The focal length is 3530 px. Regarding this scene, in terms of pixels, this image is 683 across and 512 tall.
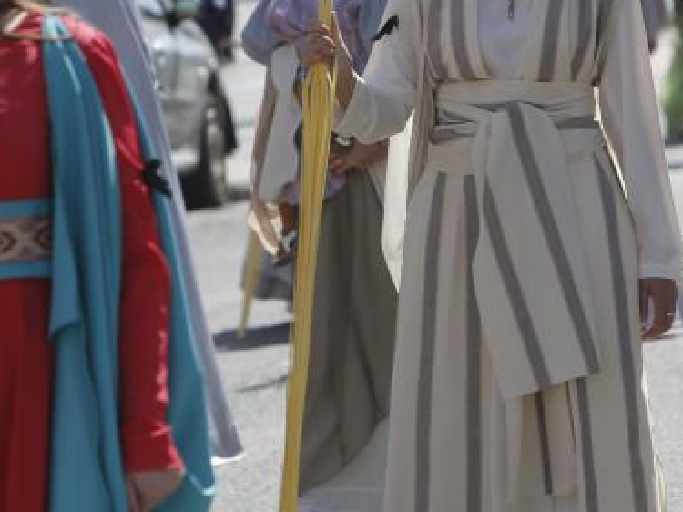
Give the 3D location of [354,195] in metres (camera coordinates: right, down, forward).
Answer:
(0.03, -0.15, 8.93)

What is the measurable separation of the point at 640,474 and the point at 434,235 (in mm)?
650

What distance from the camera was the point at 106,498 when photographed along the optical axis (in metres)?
5.16

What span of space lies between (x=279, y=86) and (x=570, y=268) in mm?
2148

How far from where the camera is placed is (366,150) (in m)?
8.86

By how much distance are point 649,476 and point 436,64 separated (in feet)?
3.05

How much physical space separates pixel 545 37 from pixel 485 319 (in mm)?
580

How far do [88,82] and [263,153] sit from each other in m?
3.83

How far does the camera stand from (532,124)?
7.01 meters

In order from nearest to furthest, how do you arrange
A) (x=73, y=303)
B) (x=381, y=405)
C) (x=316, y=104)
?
1. (x=73, y=303)
2. (x=316, y=104)
3. (x=381, y=405)

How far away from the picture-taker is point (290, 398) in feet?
22.3

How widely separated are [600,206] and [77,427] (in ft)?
6.94

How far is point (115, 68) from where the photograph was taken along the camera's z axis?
208 inches

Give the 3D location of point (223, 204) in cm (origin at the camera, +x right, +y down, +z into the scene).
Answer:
(-62, -27, 1843)

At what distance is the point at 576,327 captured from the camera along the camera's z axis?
22.9 ft

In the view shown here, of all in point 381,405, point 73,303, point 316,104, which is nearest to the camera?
point 73,303

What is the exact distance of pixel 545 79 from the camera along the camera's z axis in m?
7.02

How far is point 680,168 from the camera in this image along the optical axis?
19.7m

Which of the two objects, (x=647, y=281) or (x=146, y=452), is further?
(x=647, y=281)

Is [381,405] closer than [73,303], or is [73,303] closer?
[73,303]

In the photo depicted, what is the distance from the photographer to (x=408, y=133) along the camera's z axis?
807 cm

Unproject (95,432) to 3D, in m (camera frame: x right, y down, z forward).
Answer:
(-0.36, 0.26, 5.17)
